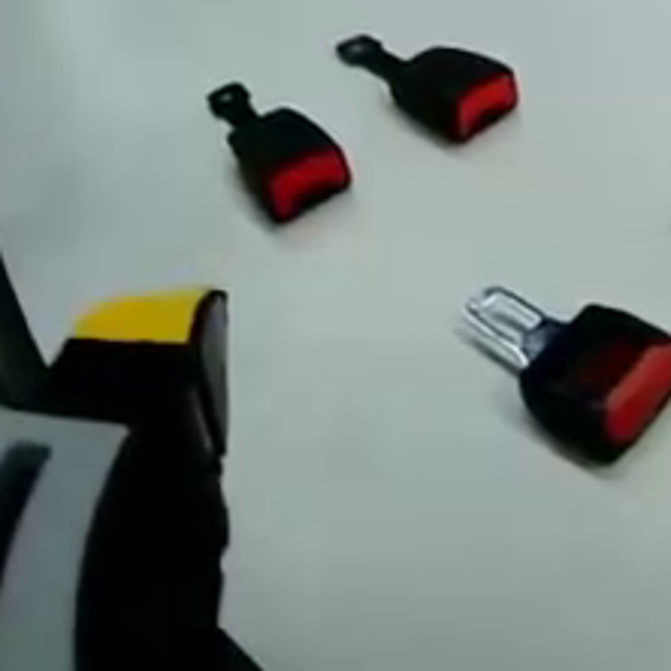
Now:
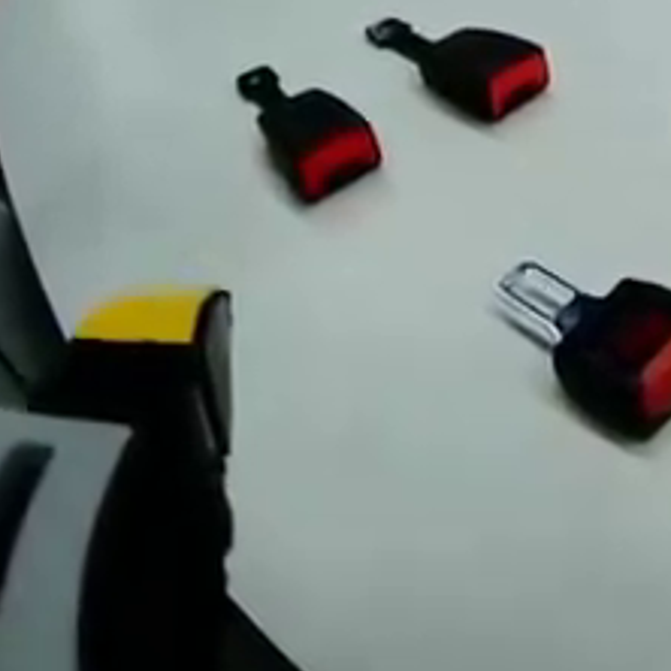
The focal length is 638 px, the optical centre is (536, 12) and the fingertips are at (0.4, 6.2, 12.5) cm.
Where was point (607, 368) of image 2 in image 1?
[572, 395]
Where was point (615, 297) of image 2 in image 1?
[580, 322]
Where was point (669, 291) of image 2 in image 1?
[633, 317]
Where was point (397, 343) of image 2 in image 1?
[366, 365]
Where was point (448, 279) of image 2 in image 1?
[417, 301]
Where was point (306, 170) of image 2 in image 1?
[276, 190]
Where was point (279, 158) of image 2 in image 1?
[249, 177]
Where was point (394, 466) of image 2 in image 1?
[365, 487]
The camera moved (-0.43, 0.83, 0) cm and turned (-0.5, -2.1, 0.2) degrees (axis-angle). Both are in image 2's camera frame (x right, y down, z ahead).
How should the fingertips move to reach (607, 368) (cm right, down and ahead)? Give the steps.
Same point in image 1: (572, 395)
Lens distortion: too large to triangulate
Depth ≈ 19.0 cm
Right of the camera ≈ 2.4 cm
Down from the camera ≈ 12.0 cm
From the fingertips = (right, down, depth) - fingertips = (2.4, 12.0, 19.0) - (0.4, 6.2, 12.5) = (2.0, 5.8, 6.5) cm
Between the fingers? no
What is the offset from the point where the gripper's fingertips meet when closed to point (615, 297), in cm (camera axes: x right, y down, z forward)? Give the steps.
Same point in image 1: (580, 322)
Lens distortion: too large to triangulate
Depth ≈ 21.8 cm
Right of the camera ≈ 2.9 cm
Down from the camera ≈ 10.6 cm
From the fingertips = (right, down, depth) - fingertips = (2.9, 10.6, 21.8) - (0.4, 6.2, 12.5) = (2.5, 4.4, 9.3) cm
Between the fingers? no
